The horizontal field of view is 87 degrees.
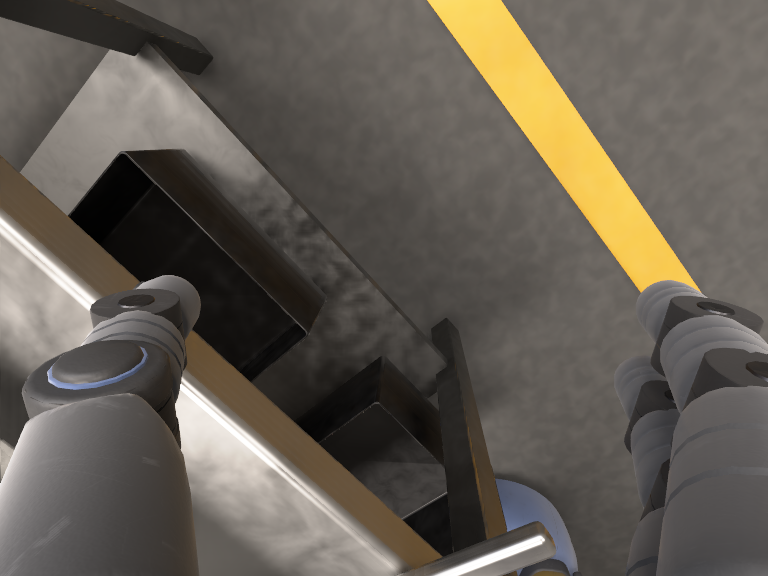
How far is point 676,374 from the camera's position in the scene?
0.097 meters

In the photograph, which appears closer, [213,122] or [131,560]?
[131,560]

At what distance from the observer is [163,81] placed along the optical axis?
2.535ft

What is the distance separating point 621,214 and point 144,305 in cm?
115.7

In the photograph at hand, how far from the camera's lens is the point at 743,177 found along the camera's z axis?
995 mm

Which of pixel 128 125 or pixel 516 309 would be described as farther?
pixel 516 309

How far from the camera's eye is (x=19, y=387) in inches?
11.53

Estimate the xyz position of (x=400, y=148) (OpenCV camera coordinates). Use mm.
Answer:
(42, -352, 1023)

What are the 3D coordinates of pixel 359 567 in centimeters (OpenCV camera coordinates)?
(-2.0, 23.1, 33.5)

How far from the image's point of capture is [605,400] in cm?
123.6

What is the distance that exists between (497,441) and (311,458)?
1133mm

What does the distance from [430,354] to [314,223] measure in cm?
39.5

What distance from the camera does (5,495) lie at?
61mm

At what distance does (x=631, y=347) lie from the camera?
117.0 centimetres

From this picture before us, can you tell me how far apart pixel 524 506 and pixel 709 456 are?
4.658ft

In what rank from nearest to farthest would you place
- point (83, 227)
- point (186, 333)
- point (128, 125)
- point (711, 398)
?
point (711, 398), point (186, 333), point (83, 227), point (128, 125)

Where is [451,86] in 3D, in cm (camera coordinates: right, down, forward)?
(16.1, -48.1, 96.7)

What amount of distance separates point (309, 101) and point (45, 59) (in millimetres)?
664

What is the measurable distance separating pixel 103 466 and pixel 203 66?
1134 millimetres

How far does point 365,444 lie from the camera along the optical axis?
1023 millimetres

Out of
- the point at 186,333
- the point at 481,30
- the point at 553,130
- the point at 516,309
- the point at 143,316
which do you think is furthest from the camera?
the point at 516,309

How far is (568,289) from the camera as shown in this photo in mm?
1122

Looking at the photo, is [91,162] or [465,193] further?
[465,193]
